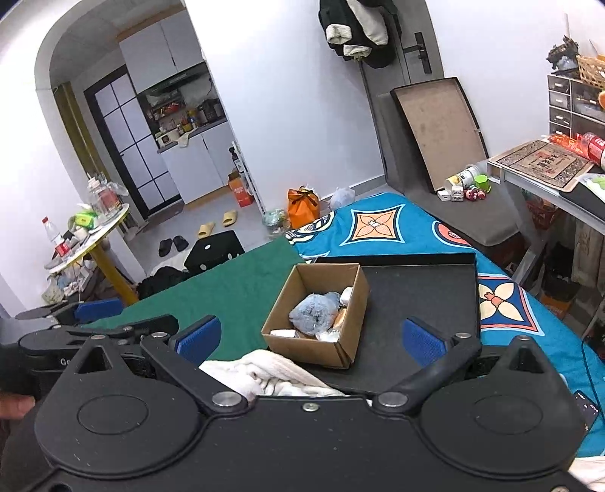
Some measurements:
Question: Please compute the straight-line distance between the cardboard box at (310, 350) and the cream fleece cloth at (265, 373). In mm, please. Leave out the unit.
Answer: 87

Question: At what distance from the camera does the cardboard box at (310, 350) appear in mm? Leave out the unit.
Answer: 463

Question: Answer this for the image: the grey-blue plush at (314, 311) closer to the camera than the surface at (109, 124)? Yes or no?
Answer: Yes

Question: Give the depth of the round yellow table at (95, 235) relative to the camera. In mm, please. Leave out the unit.
Answer: 979

Question: dist the round yellow table at (95, 235) to the shallow black tray at (420, 291) in mm? Leave out the unit.
Answer: 1264

Question: Depth of the surface at (270, 51) from the viewer in mm? Leave out the unit.
Answer: 1349

